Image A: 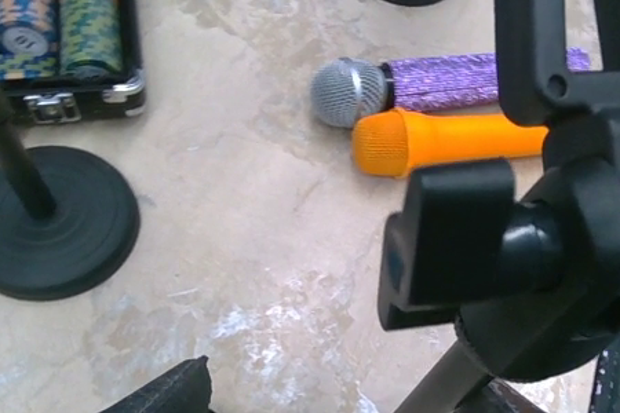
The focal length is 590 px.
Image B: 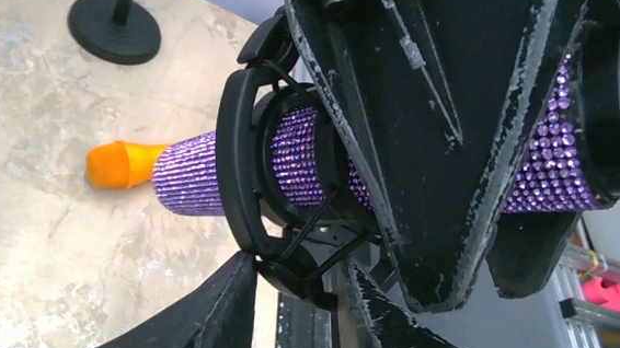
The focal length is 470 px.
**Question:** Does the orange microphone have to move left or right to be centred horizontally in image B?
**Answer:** right

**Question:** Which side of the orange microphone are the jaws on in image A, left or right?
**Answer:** left

